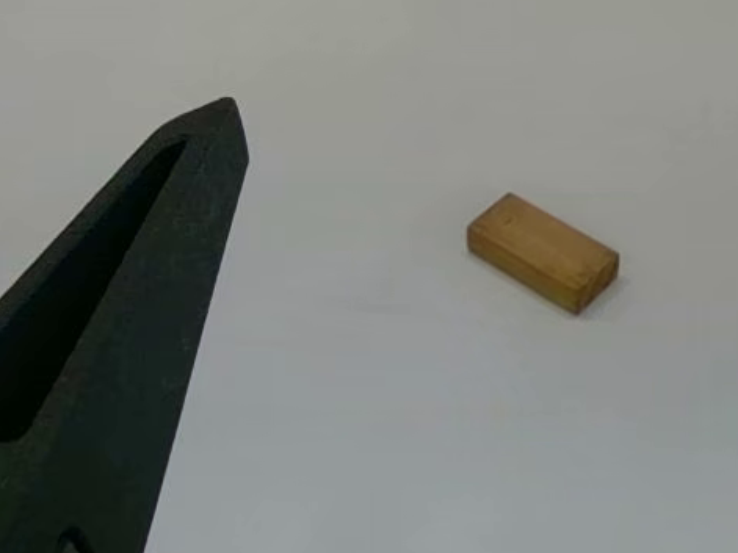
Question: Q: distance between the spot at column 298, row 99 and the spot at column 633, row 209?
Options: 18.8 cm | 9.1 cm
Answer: 18.8 cm

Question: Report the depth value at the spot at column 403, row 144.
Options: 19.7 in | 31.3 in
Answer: 19.7 in

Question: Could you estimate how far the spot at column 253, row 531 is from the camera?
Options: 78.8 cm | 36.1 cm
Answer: 36.1 cm

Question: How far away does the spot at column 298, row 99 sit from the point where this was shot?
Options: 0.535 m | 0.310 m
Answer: 0.535 m

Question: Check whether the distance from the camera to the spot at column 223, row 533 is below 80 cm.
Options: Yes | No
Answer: Yes

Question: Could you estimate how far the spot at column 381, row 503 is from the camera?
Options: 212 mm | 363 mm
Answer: 363 mm

